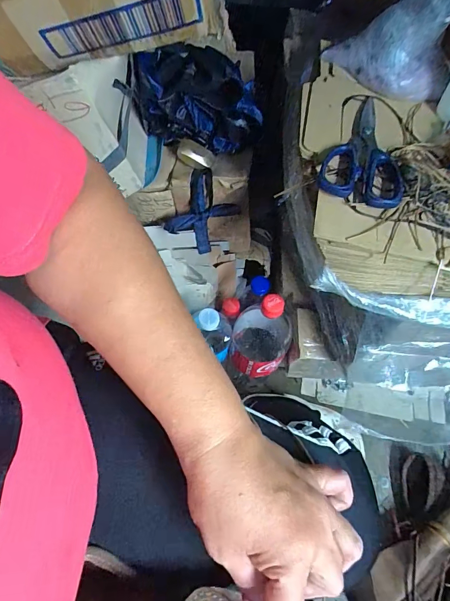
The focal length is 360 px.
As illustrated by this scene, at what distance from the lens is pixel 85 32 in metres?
0.36

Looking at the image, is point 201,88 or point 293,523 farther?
point 201,88

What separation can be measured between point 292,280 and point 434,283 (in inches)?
10.92

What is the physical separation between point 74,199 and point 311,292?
42.9 centimetres

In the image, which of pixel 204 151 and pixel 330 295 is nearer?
pixel 204 151

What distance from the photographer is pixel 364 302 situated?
35.2cm

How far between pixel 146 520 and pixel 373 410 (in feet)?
2.00

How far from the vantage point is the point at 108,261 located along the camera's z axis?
0.723ft

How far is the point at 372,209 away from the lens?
35.5 centimetres

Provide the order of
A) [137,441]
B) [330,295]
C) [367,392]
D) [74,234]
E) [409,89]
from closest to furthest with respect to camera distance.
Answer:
[74,234]
[137,441]
[409,89]
[330,295]
[367,392]

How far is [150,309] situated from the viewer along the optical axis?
224mm

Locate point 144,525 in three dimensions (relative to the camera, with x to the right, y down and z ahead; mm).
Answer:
(-55, 153, 245)

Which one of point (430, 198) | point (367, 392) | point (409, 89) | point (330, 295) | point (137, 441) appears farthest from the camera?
point (367, 392)

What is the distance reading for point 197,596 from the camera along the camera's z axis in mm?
221

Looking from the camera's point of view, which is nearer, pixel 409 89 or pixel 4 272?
pixel 4 272

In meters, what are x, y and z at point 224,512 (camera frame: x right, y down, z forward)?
(0.000, 0.119, 0.203)

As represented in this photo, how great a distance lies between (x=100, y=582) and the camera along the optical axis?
0.830 ft

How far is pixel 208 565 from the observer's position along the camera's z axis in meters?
0.24

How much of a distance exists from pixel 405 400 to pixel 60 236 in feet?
2.40

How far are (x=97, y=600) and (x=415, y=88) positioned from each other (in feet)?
1.90

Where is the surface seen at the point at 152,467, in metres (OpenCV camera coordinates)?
(-0.050, 0.115, 0.248)

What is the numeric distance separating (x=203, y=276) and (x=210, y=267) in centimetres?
1.9

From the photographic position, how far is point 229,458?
21.0 centimetres
